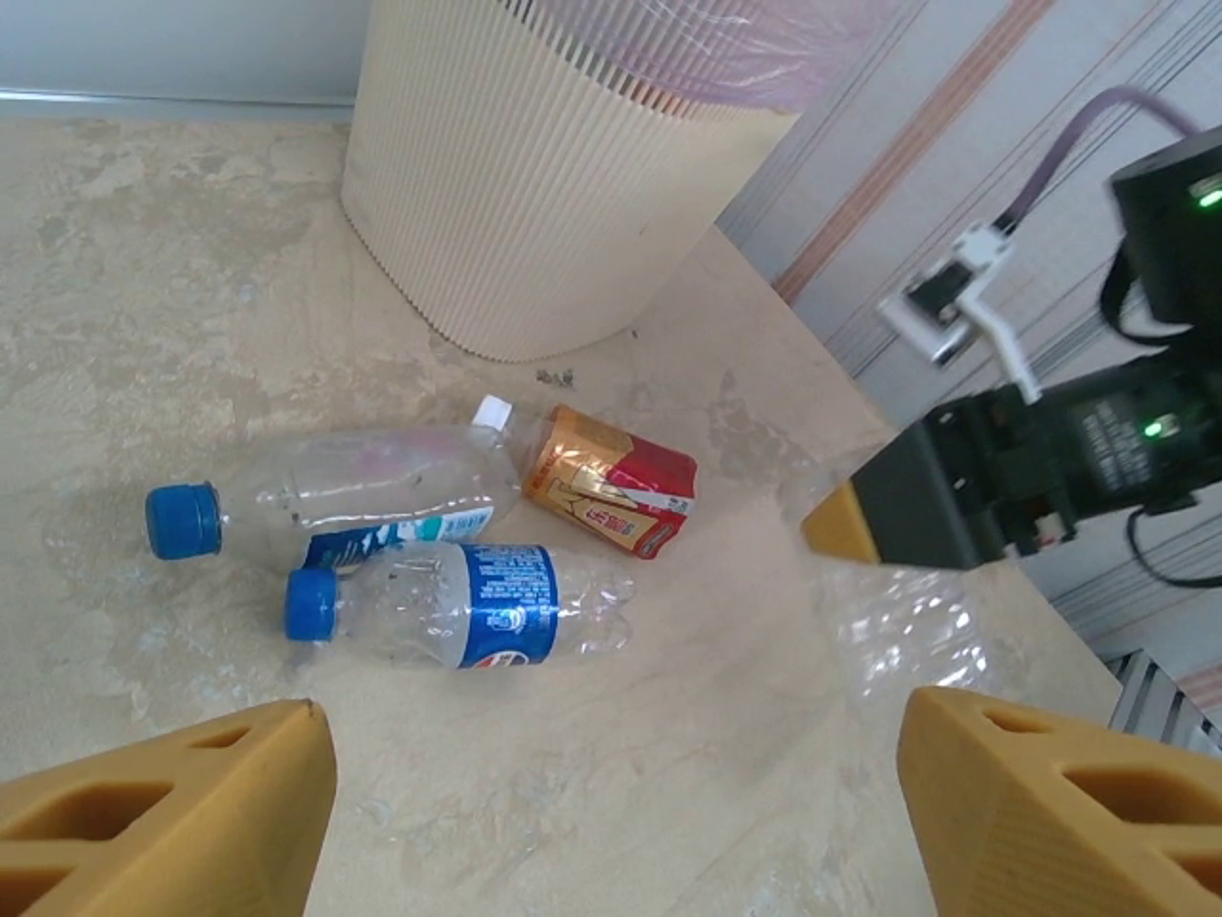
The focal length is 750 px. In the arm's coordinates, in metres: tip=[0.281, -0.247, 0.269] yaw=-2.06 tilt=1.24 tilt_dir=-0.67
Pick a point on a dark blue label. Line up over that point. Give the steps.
Dark blue label: pixel (510, 606)
Going straight down, the gripper lands: below the picture
Error right in the picture ~ 0.050 m
Error up in the picture ~ 0.133 m
Picture right, in the arm's axes = (cos(yaw), sin(yaw)) = (cos(-2.06), sin(-2.06)) = (-0.470, -0.883)
Picture up, in the arm's axes = (-sin(yaw), cos(yaw)) = (0.883, -0.470)
Move = error right * picture right + error up * picture up = 0.050 * (-0.470, -0.883) + 0.133 * (0.883, -0.470) = (0.094, -0.107) m
Goal = tip + move = (0.281, -0.247) + (0.094, -0.107) = (0.375, -0.354) m
Length of the move = sqrt(0.094**2 + (-0.107)**2) = 0.142 m
Already lined up (within 0.02 m)? 0.142 >= 0.02, so no
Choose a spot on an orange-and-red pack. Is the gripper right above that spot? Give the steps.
Orange-and-red pack: pixel (611, 484)
Going straight down, the gripper lands: below the picture
Error right in the picture ~ 0.101 m
Error up in the picture ~ 0.223 m
Picture right, in the arm's axes = (cos(yaw), sin(yaw)) = (cos(-2.06), sin(-2.06)) = (-0.470, -0.883)
Picture up, in the arm's axes = (-sin(yaw), cos(yaw)) = (0.883, -0.470)
Move = error right * picture right + error up * picture up = 0.101 * (-0.470, -0.883) + 0.223 * (0.883, -0.470) = (0.149, -0.194) m
Goal = tip + move = (0.281, -0.247) + (0.149, -0.194) = (0.430, -0.441) m
Length of the move = sqrt(0.149**2 + (-0.194)**2) = 0.245 m
Lined up (within 0.02 m)? 0.245 >= 0.02, so no
